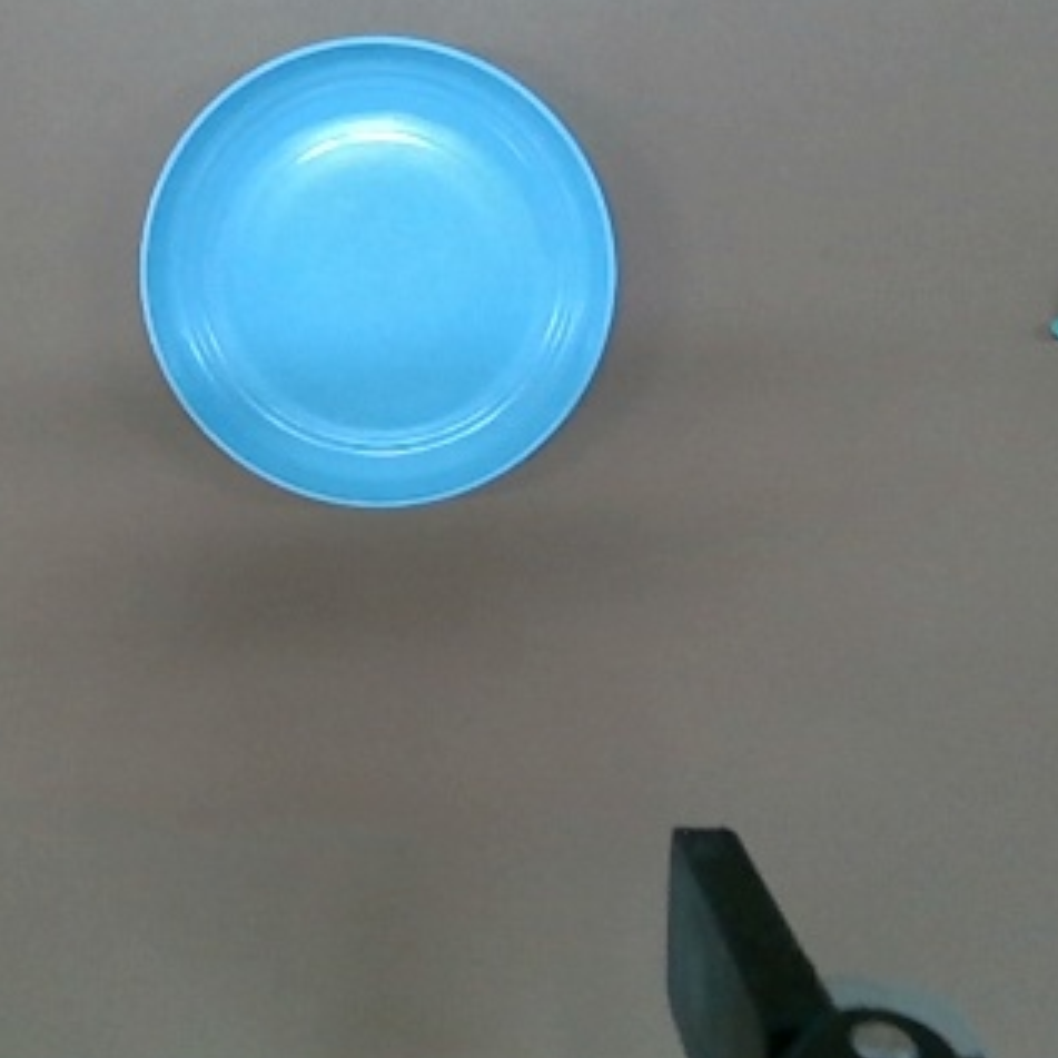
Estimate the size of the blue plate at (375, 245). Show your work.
Physical size ~ 19.7 cm
Edge pixels: (141, 272), (615, 272)
Size in the image = 615 - 141 = 474 px
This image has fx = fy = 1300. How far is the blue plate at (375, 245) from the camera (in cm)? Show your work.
Distance from the camera = focal length * physical size / size in the image = 1300 * 19.7 / 474 = 54.0 cm
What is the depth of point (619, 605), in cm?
59.1
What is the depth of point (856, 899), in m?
0.620
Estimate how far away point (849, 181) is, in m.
0.550
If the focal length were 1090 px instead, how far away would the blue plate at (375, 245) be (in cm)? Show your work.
Distance from the camera = focal length * physical size / size in the image = 1090 * 19.7 / 474 = 45.3 cm
